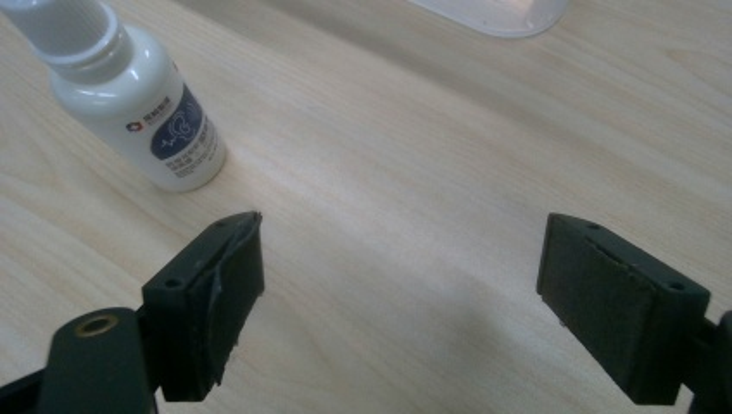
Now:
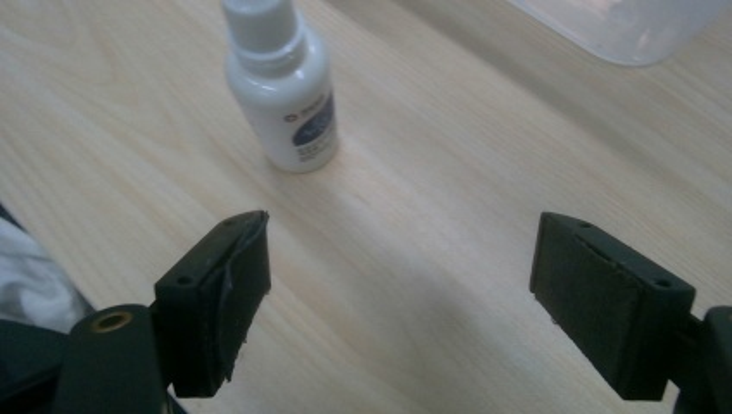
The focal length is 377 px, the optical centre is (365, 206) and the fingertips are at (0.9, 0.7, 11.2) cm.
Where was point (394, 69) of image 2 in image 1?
[282, 72]
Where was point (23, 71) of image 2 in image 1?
out of view
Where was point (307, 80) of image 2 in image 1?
[143, 81]
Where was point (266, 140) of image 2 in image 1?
[128, 158]
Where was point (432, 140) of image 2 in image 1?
[324, 138]
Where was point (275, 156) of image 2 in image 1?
[152, 176]
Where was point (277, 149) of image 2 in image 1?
[146, 167]
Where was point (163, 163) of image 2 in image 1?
[37, 202]
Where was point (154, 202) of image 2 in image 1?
[27, 246]
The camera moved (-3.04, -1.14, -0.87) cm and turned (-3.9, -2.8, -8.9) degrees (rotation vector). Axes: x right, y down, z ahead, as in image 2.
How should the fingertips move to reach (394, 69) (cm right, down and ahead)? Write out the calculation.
In image 1: (282, 72)
Lens distortion: small
Corrected for the turn = (282, 72) rotated by (3.9, 2.8, 8.9) degrees = (323, 34)
Disparity in x = 323 − 394 = -71 px
Pixels from centre = 323 − 365 = -42 px
Depth = (focal length × move right − pixels from centre × move ahead) ÷ disparity = (377 × (-3.04) − (-42) × (-0.87)) ÷ (-71) = (-1146.08 − 36.54) ÷ (-71) = -1182.62 ÷ (-71) = 16.7 cm
Right of the camera = (x − centre x) × depth ÷ focal length = (394 − 365) × 16.7 ÷ 377 = 1.3 cm
Down from the camera = (y − centre y) × depth ÷ focal length = (69 − 206) × 16.7 ÷ 377 = -6.1 cm
Offset = (right, down, depth) − fingertips = (1.3, -6.1, 16.7) − (0.9, 0.7, 11.2) = (0.4, -6.8, 5.5) cm
If I closed now, would that point be between the fingertips? no
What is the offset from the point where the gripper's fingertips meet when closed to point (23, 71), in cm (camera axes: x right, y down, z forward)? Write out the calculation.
In image 1: out of view, so can't triangulate
Depth by eye ≈ 16.3 cm
Right of the camera = (x − centre x) × depth ÷ focal length = (23 − 365) × 16.3 ÷ 377 = -14.8 cm
Down from the camera = (y − centre y) × depth ÷ focal length = (71 − 206) × 16.3 ÷ 377 = -5.8 cm
Offset = (right, down, depth) − fingertips = (-14.8, -5.8, 16.3) − (0.9, 0.7, 11.2) = (-15.7, -6.5, 5.1) cm
If I closed now, would that point be between the fingertips? no
